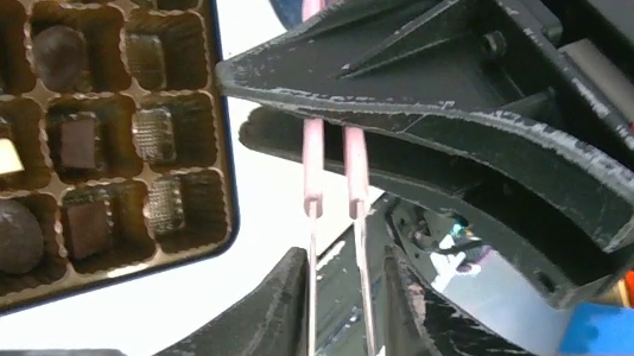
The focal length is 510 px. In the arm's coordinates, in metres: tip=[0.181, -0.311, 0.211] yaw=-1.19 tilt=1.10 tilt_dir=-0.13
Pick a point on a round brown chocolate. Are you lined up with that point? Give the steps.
Round brown chocolate: pixel (8, 223)
Spot straight below the gripper: (114, 227)
Offset right in the picture ~ -0.051 m
Offset up in the picture ~ 0.004 m
Picture right, in the arm's axes = (cos(yaw), sin(yaw)) = (cos(-1.19), sin(-1.19)) = (0.372, -0.928)
Picture up, in the arm's axes = (-sin(yaw), cos(yaw)) = (0.928, 0.372)
Move = offset right * picture right + offset up * picture up = -0.051 * (0.372, -0.928) + 0.004 * (0.928, 0.372) = (-0.015, 0.049) m
Target = tip + move = (0.181, -0.311) + (-0.015, 0.049) = (0.166, -0.262) m
Length of the move = sqrt((-0.015)**2 + 0.049**2) = 0.051 m
Lined up (within 0.02 m)? 0.051 >= 0.02, so no
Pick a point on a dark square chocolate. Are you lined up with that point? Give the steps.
Dark square chocolate: pixel (75, 129)
Spot straight below the gripper: (114, 227)
Offset right in the picture ~ -0.024 m
Offset up in the picture ~ 0.051 m
Picture right, in the arm's axes = (cos(yaw), sin(yaw)) = (cos(-1.19), sin(-1.19)) = (0.372, -0.928)
Picture up, in the arm's axes = (-sin(yaw), cos(yaw)) = (0.928, 0.372)
Move = offset right * picture right + offset up * picture up = -0.024 * (0.372, -0.928) + 0.051 * (0.928, 0.372) = (0.038, 0.041) m
Target = tip + move = (0.181, -0.311) + (0.038, 0.041) = (0.219, -0.270) m
Length of the move = sqrt(0.038**2 + 0.041**2) = 0.056 m
Lined up (within 0.02 m)? 0.056 >= 0.02, so no
